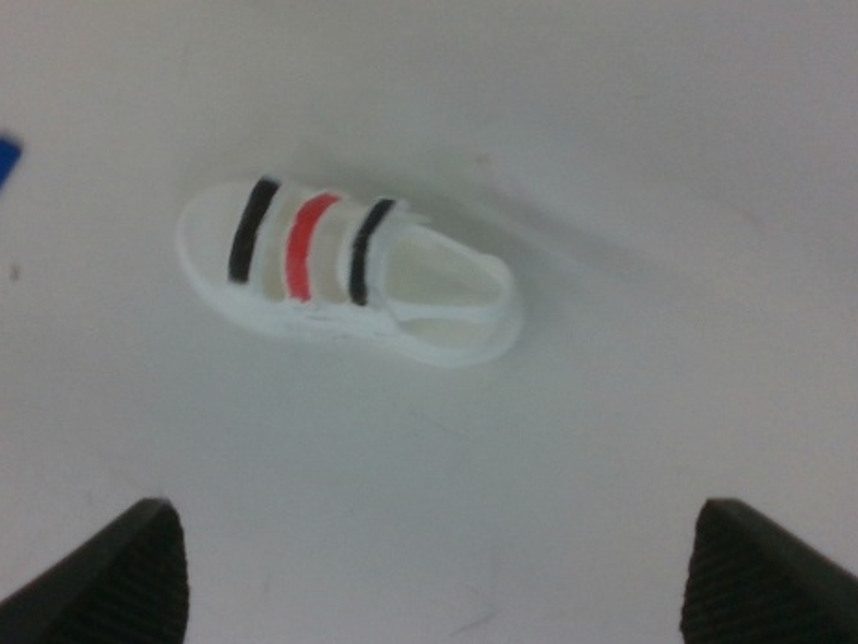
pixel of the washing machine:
not in view
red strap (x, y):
(302, 247)
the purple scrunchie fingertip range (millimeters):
no purple scrunchie in view
